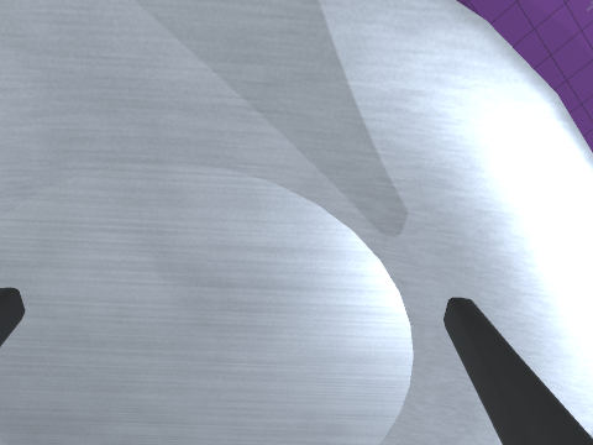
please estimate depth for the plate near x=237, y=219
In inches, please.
Looks like 5 in.

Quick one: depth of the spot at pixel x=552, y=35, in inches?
The camera is 4 in from the spot at pixel x=552, y=35.

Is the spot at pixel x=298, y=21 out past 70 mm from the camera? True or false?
true

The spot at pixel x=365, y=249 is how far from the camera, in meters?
The spot at pixel x=365, y=249 sits about 0.13 m away.

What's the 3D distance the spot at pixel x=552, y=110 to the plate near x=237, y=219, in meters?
Just about 0.08 m.

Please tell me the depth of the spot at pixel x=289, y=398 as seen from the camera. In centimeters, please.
16 cm, roughly.

